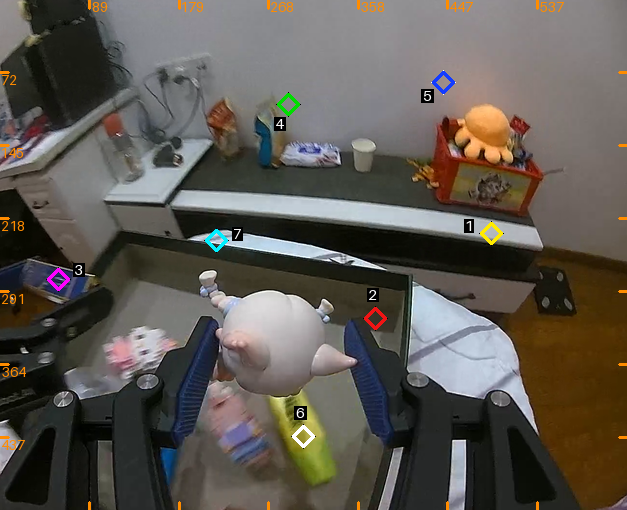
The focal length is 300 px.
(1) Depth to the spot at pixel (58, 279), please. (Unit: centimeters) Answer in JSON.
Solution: {"estimate_cm": 12.8}
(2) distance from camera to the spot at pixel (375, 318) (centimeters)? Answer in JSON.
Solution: {"estimate_cm": 23.6}
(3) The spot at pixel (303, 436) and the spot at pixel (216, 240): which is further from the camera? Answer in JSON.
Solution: {"estimate": "spot at pixel (216, 240)"}
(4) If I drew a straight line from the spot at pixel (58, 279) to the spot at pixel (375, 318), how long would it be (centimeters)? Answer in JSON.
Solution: {"estimate_cm": 22.9}
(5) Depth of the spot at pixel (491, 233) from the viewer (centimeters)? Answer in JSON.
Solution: {"estimate_cm": 74.6}
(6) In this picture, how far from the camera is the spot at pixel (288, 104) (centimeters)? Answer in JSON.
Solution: {"estimate_cm": 93.4}
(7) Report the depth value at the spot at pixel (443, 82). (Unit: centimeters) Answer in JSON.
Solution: {"estimate_cm": 76.9}
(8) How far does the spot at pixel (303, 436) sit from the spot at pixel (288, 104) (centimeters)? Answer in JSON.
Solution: {"estimate_cm": 99.5}
